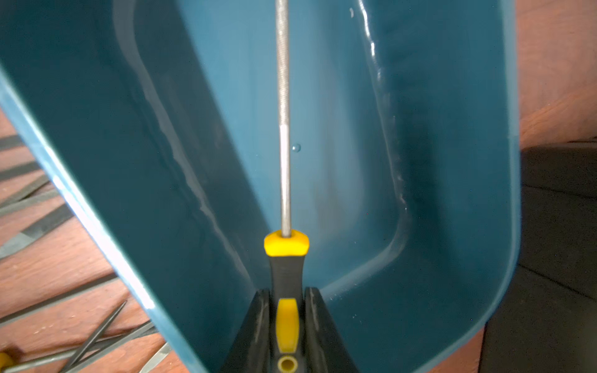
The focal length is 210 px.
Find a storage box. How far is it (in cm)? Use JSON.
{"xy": [436, 161], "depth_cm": 12.2}
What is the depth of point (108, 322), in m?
0.132
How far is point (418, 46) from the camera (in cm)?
10.7
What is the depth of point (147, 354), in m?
0.143
